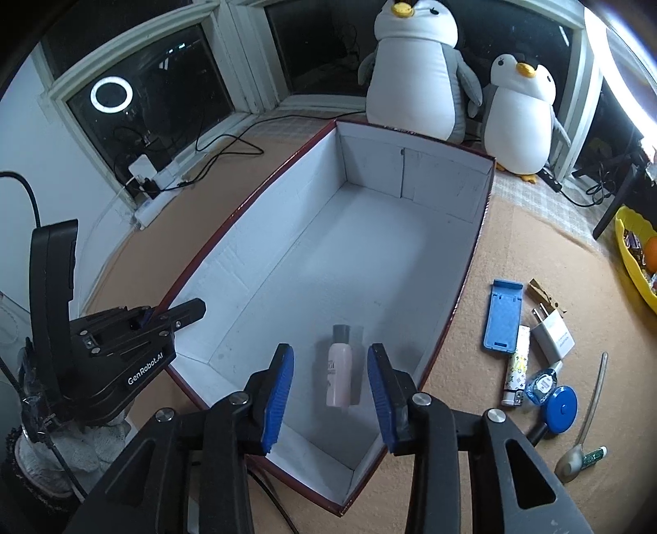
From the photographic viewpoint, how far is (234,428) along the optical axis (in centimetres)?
6.2

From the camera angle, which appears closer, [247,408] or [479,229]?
[247,408]

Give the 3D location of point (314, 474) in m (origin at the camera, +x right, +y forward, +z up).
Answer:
(-0.009, 0.126, -0.117)

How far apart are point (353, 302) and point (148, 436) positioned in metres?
0.217

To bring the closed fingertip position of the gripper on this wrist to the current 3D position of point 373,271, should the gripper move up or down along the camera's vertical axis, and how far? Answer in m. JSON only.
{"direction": "up", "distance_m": 0.051}

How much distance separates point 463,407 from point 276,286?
0.227 m

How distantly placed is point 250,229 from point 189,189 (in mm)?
316

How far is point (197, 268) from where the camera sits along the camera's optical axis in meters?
0.184

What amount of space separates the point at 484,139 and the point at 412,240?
0.245 m

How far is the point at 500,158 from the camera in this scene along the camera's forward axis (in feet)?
0.984

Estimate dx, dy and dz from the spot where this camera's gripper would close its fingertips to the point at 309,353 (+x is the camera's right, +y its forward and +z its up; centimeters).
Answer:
(-1.9, 10.5, -2.8)

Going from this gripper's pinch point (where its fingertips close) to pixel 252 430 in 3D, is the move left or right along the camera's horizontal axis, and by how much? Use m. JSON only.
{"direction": "left", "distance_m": 0.024}

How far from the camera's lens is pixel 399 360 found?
0.217 m

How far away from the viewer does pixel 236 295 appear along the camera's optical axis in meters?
0.245

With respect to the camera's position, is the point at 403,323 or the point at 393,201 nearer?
the point at 403,323

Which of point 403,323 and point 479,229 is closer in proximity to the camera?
point 479,229

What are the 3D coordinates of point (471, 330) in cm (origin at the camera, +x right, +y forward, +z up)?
(13.9, 21.8, -4.4)

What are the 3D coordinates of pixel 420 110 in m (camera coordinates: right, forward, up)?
(0.137, 0.296, 0.263)

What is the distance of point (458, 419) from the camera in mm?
69

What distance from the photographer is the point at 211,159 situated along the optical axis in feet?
1.466

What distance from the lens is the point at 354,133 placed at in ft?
0.851

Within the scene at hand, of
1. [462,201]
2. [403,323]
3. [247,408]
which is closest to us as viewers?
[247,408]

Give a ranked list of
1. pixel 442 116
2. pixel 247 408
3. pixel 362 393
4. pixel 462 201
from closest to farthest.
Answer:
pixel 247 408, pixel 362 393, pixel 462 201, pixel 442 116

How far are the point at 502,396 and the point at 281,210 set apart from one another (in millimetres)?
287

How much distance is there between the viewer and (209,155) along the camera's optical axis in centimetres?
47.8

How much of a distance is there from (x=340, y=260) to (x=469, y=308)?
14.8cm

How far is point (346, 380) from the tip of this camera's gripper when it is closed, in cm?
8.9
